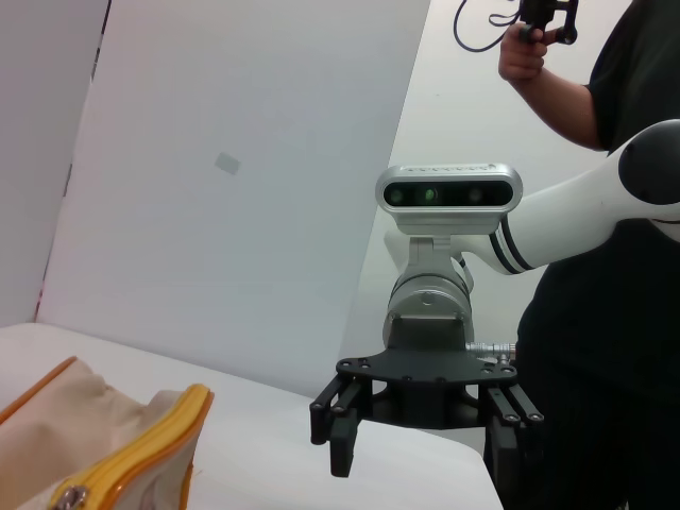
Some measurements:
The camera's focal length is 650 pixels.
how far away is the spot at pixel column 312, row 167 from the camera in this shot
84.0 cm
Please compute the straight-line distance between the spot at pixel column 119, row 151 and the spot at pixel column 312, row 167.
25.9 cm
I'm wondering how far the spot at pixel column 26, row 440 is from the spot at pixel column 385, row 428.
58.8 cm
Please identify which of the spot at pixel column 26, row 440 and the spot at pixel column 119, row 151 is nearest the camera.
the spot at pixel column 26, row 440
